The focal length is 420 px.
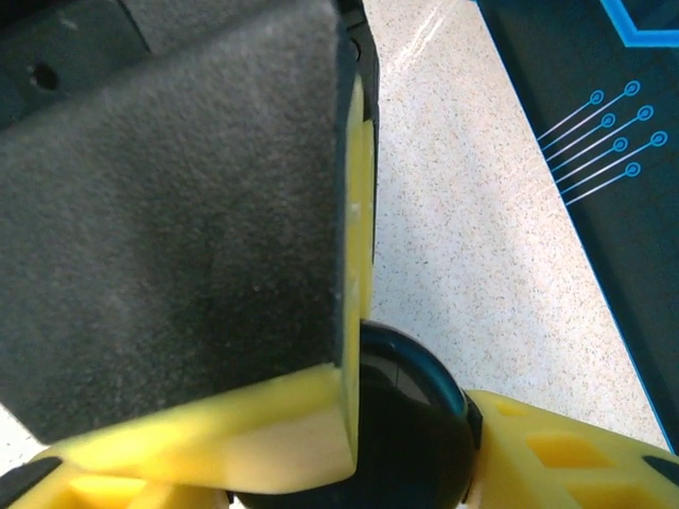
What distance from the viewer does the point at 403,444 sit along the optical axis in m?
0.069

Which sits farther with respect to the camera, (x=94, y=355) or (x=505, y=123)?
(x=505, y=123)

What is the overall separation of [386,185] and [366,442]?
40.7cm

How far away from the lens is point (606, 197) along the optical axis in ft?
1.818

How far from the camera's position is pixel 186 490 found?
62 mm

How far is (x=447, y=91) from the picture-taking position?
0.562 m

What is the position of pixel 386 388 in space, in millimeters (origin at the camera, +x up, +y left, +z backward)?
(-21, -7, -68)

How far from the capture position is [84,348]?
42 mm

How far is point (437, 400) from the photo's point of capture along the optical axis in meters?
0.069

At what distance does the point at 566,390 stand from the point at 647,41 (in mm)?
426

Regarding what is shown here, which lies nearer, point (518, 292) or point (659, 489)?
point (659, 489)

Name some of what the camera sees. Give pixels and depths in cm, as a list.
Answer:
- case [414, 424]: 6.8 cm

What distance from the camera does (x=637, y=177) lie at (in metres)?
0.518

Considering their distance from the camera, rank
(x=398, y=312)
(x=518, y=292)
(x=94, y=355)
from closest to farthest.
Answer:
(x=94, y=355) → (x=398, y=312) → (x=518, y=292)

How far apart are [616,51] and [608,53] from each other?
0.010 metres

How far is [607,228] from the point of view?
557 millimetres

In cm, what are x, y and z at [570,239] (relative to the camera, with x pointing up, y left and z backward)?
(2.7, -30.9, -55.7)

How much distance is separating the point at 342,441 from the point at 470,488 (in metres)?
0.042
